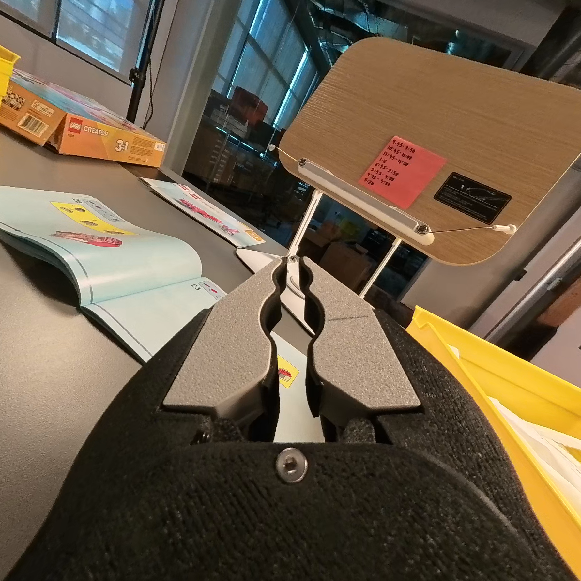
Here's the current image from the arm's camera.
Please verify whether the lens is less than 140 millimeters from the yellow bin at x=506, y=393. Answer yes or no.
no
Is the dark table at x=48, y=376 or the open instruction booklet at x=116, y=264 the nearer one?
The dark table, by the look of it.
Now find how far the open instruction booklet at x=116, y=264 is from the wooden book stand at x=438, y=139. No need to be exact.
My estimate is 386 millimeters.
Based on this photo, what's the distance between the dark table at x=48, y=376 and the orange box at x=92, y=132? No need to be exact.
The distance is about 451 millimeters.
If you measured straight from the yellow bin at x=506, y=393 to the point at x=447, y=9 with a ruler, what would you get? No need to be exact.
Approximately 3080 millimeters.
What is the distance between the camera and the point at x=556, y=260? No need to be exact.
Looks like 3068 millimeters.
What's the camera's distance to the point at x=472, y=188? No need to be exact.
Depth: 303 millimeters.
